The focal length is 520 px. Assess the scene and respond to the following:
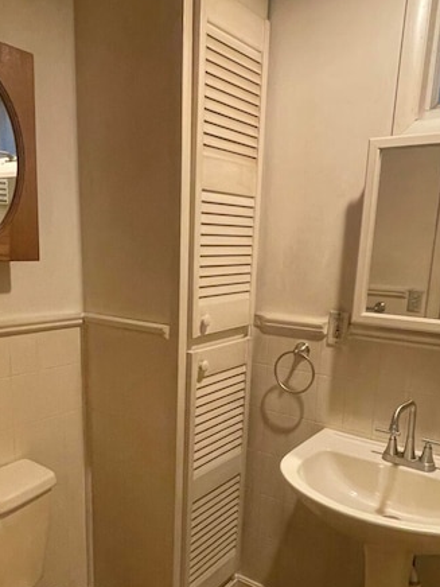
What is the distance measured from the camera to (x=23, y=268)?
1.59 m

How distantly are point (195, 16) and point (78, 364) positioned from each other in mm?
1104

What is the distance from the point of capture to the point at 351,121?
1.69 metres

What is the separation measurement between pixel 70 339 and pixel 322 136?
105cm

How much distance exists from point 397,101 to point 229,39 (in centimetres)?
52

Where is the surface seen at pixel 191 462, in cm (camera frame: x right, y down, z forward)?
(-9, 56, 162)

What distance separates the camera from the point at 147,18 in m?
1.55

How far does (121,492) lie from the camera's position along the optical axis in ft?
5.71

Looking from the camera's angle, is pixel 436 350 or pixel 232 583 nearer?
pixel 436 350

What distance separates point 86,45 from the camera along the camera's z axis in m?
1.69

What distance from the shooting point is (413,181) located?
1.54 meters

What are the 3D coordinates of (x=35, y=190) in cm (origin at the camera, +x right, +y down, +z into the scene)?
(-54, -29, 154)

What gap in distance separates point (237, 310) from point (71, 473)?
2.75 ft

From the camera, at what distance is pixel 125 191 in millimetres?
1636

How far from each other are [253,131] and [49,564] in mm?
1649

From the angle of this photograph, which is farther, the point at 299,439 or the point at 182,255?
the point at 299,439

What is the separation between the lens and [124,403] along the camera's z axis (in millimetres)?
1702

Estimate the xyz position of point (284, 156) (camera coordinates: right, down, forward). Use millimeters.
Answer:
(208, -436, 1817)

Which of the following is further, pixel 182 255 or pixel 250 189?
pixel 250 189

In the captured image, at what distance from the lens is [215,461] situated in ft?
5.76

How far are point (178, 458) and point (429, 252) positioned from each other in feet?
3.14
